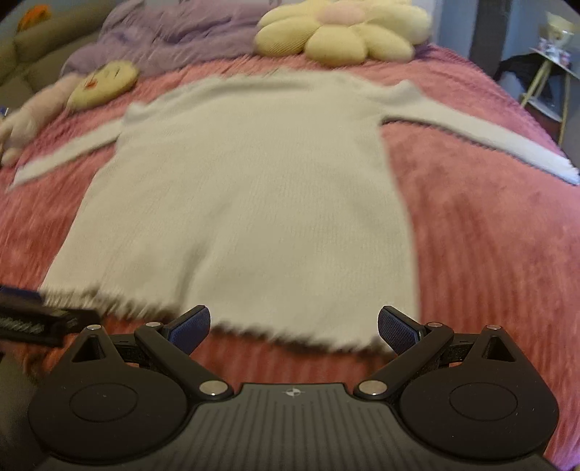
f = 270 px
Range to the point at <115, 211>? Roughly is fine. Spell it out.
two hundred fifty-four millimetres

Work out how far the point at <141, 214> is from the camera's viewpoint. Roughly is fine. Spell it out.
two hundred forty-seven millimetres

What's the distance to the point at <393, 96> from the camera position? Roughly is fine. Spell it out.
three hundred eighty-one millimetres

When you look at this photo, can you tell me which of the two, the point at <486, 215> or the point at <462, 325>, is positioned farther away from the camera that took it?
the point at <486, 215>

Tell me the distance from the viewpoint to the point at <140, 192>. Roughly is fine. Spell it out.
two hundred sixty-seven millimetres

How far from the camera would you say the point at <226, 359> is? Roughly is fine. Spell it out.
one hundred seventy-nine millimetres

The point at <486, 215> and the point at <226, 359>: distance? Roughly is fine. Spell it out.
two hundred seventy-six millimetres

